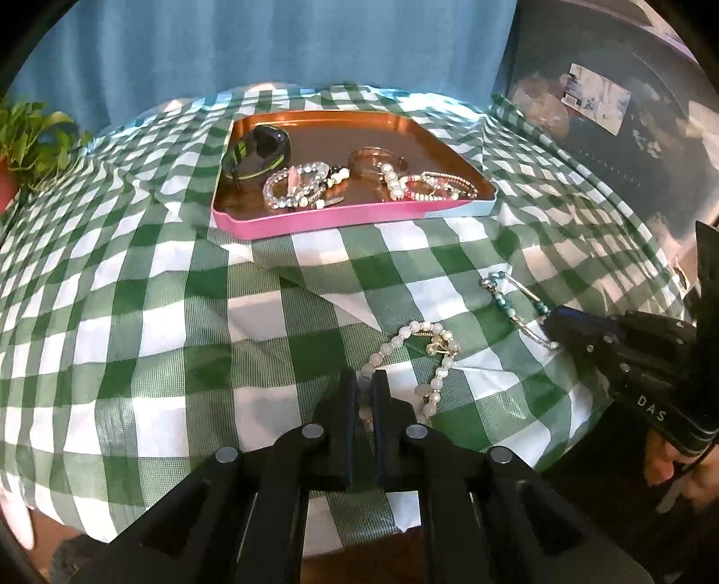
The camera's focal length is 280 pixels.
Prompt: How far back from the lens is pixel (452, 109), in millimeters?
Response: Estimated at 506 mm.

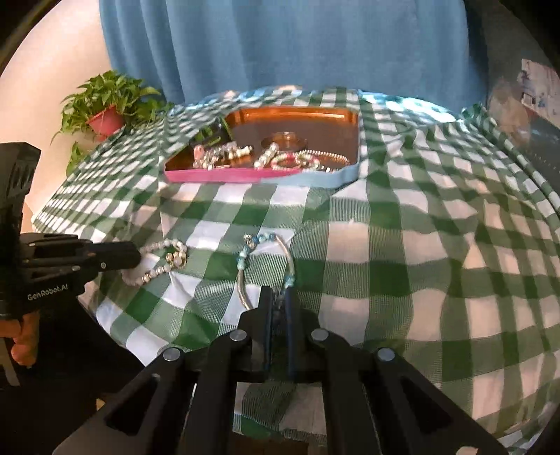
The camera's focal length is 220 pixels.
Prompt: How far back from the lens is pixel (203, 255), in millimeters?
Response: Estimated at 159 mm.

